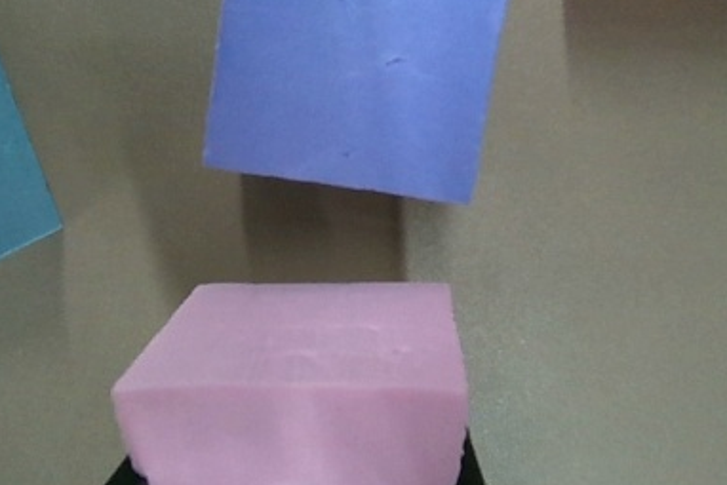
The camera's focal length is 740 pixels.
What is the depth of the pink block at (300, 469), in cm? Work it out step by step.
Physical span ≈ 5.7 cm
Opposite edges: (137, 469), (457, 469)
Span in the image = 457 - 137 = 320 px
Depth = focal length × physical span / span in the image = 740 × 5.7 / 320 = 13.2 cm
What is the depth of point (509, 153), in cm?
21.8
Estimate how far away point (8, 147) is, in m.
0.203
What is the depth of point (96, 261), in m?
0.224
